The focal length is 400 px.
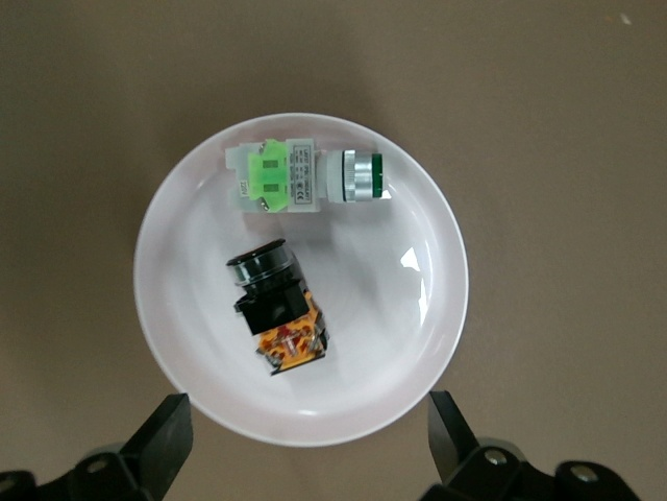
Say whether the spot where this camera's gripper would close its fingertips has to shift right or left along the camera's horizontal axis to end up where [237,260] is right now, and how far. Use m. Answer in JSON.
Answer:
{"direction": "left", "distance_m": 0.040}

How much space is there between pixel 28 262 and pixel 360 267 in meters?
0.207

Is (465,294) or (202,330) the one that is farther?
(202,330)

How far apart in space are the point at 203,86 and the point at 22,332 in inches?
7.66

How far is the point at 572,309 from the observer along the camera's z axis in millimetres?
229

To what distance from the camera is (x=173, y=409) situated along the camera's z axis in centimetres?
13.4

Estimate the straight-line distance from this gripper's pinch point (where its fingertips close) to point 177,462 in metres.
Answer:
0.053

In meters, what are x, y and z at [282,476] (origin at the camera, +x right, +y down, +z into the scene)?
(-0.034, 0.142, 0.254)

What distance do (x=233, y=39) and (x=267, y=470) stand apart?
260 mm

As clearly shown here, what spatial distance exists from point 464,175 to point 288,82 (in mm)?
112

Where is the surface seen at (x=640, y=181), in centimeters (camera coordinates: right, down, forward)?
(16.6, -3.9, 21.8)

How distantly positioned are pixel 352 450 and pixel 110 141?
23.7cm

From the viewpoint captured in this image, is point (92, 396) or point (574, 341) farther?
point (92, 396)

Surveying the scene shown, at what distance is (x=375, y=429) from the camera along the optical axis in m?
0.226

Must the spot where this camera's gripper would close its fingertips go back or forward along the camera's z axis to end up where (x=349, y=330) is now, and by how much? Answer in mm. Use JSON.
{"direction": "forward", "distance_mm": 73}

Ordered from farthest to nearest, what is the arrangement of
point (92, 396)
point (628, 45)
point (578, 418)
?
1. point (92, 396)
2. point (578, 418)
3. point (628, 45)

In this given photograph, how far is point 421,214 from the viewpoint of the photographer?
22.0 cm

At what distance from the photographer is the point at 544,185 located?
222 mm

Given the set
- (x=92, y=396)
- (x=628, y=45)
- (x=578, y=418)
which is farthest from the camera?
(x=92, y=396)

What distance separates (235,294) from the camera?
24.0cm

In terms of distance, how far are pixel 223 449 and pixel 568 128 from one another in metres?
0.279

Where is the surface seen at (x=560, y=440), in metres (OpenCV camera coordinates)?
(0.133, 0.112, 0.238)

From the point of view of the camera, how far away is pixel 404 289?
0.229m

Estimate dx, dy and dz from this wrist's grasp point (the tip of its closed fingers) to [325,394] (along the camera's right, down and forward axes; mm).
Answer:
(5, 25, 77)

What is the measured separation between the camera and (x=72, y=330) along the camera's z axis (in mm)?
253

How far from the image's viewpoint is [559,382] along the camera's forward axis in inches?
9.21

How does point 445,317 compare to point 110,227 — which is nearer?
point 445,317
